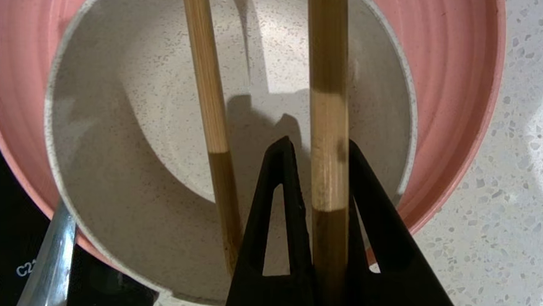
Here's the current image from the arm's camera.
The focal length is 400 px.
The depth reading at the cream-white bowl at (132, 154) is 168 millimetres.
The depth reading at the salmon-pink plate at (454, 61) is 164 millimetres.
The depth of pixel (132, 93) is 170 millimetres.
